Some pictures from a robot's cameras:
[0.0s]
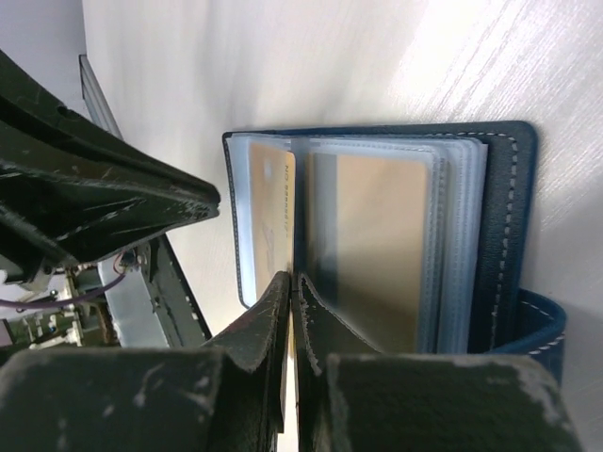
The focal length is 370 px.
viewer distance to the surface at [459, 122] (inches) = 3.8
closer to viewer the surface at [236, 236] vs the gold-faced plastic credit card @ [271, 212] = gold-faced plastic credit card @ [271, 212]
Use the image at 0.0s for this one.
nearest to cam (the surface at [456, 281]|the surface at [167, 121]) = surface at [456, 281]
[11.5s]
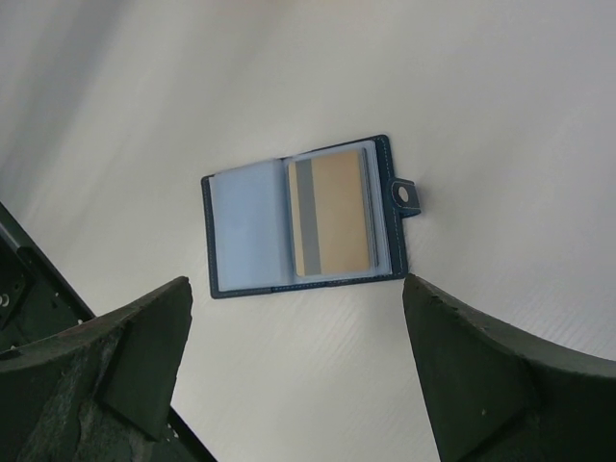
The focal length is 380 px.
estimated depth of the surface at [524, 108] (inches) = 9.4
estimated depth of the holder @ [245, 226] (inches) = 11.7
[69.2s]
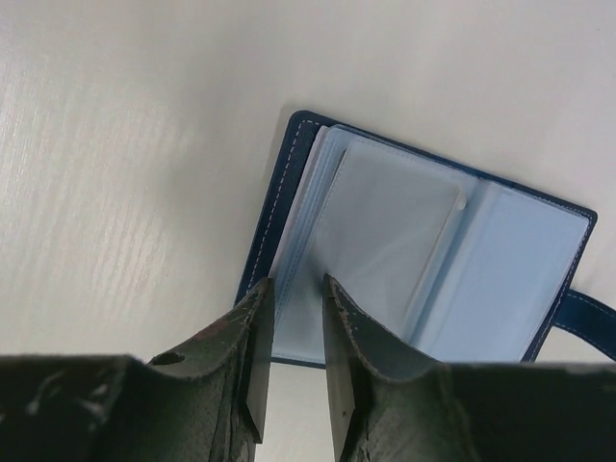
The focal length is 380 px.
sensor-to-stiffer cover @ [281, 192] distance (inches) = 5.6
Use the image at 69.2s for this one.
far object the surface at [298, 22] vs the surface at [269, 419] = surface at [269, 419]
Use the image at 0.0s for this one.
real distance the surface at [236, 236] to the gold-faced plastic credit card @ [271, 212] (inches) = 2.1
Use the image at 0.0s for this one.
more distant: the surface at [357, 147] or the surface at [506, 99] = surface at [357, 147]
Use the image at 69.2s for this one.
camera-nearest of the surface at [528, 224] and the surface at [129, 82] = surface at [129, 82]
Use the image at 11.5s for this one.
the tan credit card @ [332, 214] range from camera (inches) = 10.6
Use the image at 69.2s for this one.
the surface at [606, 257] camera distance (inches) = 7.5
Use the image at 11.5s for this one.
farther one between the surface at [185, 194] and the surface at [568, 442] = surface at [185, 194]
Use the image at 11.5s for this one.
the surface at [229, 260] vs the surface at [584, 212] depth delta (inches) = 3.1
